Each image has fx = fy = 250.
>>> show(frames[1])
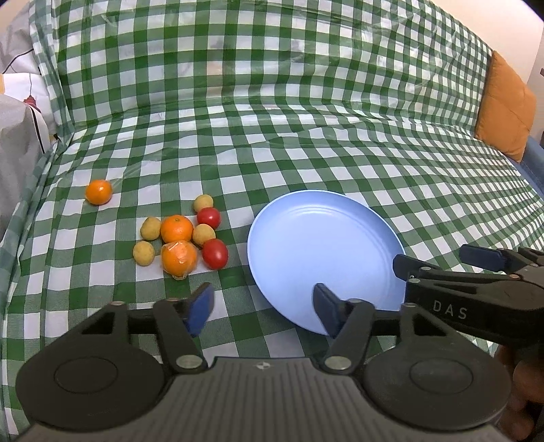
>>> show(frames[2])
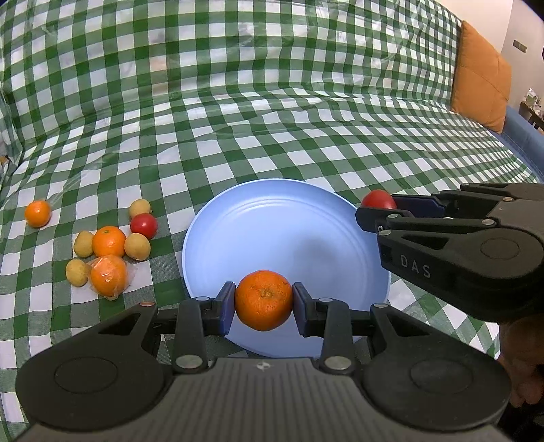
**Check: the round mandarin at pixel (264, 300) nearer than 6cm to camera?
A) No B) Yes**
A

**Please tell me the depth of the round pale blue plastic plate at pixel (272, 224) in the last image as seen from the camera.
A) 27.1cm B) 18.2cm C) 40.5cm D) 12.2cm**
A

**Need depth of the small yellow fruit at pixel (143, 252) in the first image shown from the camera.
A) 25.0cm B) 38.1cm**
A

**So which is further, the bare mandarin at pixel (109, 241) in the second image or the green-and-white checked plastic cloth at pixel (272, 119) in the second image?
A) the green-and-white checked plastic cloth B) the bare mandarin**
A

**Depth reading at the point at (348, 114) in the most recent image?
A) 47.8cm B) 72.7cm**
A

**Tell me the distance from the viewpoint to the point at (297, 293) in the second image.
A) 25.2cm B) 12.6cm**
B

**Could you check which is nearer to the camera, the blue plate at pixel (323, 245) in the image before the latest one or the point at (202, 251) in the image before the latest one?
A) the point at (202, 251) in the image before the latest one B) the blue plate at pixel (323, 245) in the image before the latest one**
A

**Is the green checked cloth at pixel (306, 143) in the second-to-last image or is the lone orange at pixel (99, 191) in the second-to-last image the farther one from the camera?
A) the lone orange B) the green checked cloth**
B

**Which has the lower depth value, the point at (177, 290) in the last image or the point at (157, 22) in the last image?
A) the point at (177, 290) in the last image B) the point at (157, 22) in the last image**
A

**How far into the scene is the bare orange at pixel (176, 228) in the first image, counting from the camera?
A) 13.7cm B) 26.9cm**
B

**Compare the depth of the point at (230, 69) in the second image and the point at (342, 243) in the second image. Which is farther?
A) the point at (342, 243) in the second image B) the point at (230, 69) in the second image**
B

